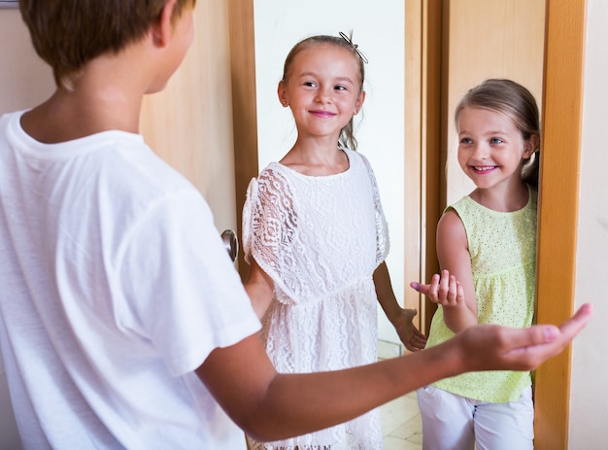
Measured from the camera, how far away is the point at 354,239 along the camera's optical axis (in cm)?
116

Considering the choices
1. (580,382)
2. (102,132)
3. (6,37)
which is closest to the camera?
(102,132)

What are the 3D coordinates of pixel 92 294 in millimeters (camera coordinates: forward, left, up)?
(471, 155, -51)

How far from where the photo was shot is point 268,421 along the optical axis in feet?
1.56

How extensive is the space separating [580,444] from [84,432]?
805 millimetres

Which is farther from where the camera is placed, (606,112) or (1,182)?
(606,112)

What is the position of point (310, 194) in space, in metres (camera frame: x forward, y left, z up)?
(1.15, -0.01, 0.05)

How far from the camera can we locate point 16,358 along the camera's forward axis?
21.5 inches

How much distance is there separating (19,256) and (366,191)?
77 cm

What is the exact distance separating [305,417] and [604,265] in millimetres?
669

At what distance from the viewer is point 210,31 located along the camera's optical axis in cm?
118

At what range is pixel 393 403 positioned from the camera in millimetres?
1205

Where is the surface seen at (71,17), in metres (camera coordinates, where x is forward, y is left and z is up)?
(0.48, 0.17, 0.15)

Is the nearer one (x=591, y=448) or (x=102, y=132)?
(x=102, y=132)

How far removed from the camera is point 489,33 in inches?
39.6

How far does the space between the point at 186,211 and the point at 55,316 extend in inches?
6.3

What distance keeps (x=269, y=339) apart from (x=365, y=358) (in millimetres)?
178

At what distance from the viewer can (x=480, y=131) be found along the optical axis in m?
1.04

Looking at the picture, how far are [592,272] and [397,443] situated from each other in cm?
48

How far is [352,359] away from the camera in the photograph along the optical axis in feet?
3.82

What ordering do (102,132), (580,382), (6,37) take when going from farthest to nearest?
(580,382), (6,37), (102,132)

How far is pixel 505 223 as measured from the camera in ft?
3.43
